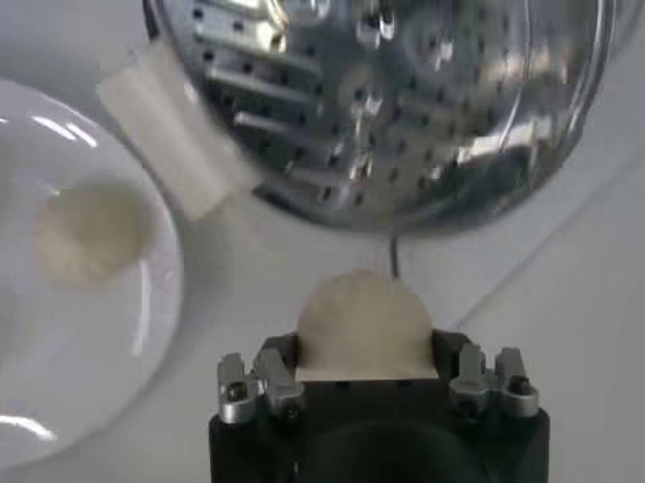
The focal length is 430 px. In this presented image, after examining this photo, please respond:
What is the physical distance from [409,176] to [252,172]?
0.437 feet

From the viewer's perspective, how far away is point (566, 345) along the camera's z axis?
1.957 ft

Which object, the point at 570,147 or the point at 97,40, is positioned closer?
the point at 570,147

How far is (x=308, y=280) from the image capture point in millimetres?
472

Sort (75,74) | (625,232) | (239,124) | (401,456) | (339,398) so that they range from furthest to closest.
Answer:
1. (625,232)
2. (75,74)
3. (239,124)
4. (339,398)
5. (401,456)

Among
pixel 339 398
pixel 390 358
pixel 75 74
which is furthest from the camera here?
pixel 75 74

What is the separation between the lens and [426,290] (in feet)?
1.698

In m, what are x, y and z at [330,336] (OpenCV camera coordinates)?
(0.005, 0.050, 0.227)

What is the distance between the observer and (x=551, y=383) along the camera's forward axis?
0.594 m

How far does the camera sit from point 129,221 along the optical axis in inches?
15.35

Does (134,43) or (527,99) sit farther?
(134,43)

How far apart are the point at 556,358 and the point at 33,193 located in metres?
0.651

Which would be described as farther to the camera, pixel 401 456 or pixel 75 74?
pixel 75 74

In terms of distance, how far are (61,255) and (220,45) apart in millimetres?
215

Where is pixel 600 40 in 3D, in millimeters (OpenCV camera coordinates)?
(194, -141, 288)

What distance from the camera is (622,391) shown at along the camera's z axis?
64.5cm

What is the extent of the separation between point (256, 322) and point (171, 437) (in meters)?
0.142

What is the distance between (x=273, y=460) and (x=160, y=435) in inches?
14.41

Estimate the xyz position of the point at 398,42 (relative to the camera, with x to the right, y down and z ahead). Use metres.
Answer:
(0.056, -0.145, 0.313)

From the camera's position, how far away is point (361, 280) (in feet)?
0.771

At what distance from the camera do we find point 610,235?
1.978 ft

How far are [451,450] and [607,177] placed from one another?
61.1cm

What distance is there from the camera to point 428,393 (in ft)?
0.524
